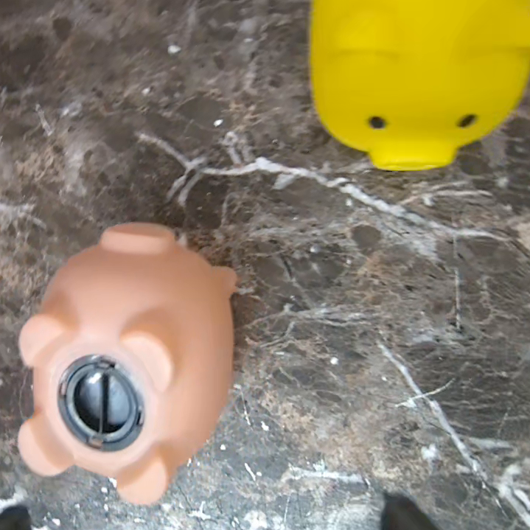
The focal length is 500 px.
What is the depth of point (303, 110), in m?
0.305
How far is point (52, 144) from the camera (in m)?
0.348
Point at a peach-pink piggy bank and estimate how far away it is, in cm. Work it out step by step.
Position in the image: (128, 341)
Endpoints: (24, 326), (229, 390)
Size in the image = √((229 − 24)² + (390 − 326)²) = 215 px
Physical size ≈ 10.1 cm
Depth = focal length × physical size / size in the image = 500 × 10.1 / 215 = 23.5 cm
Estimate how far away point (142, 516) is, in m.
0.319
